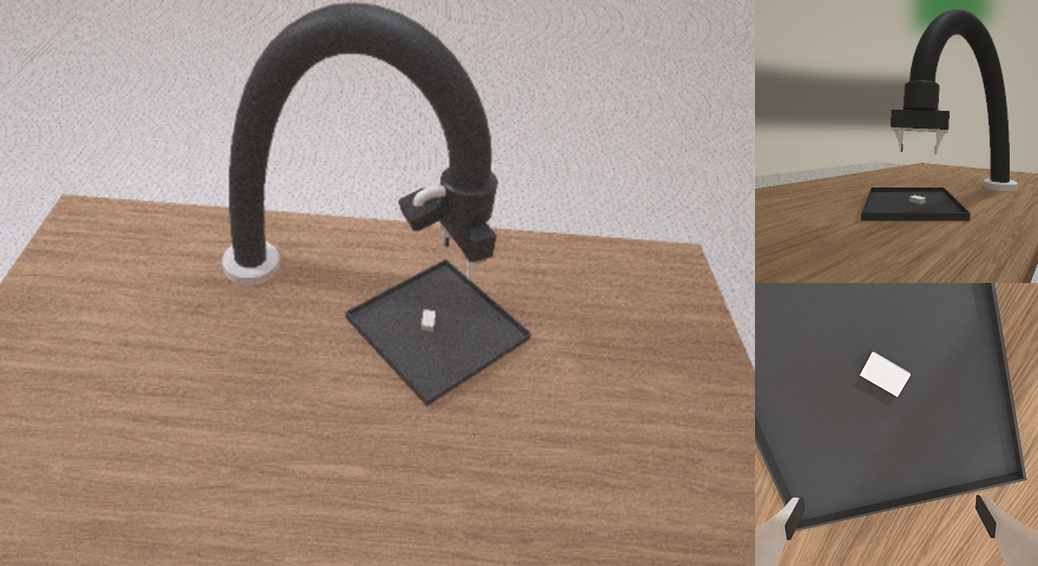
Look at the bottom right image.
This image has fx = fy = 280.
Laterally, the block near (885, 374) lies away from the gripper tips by 0.002 m left.
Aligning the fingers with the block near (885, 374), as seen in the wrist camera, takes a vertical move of 0.038 m up.
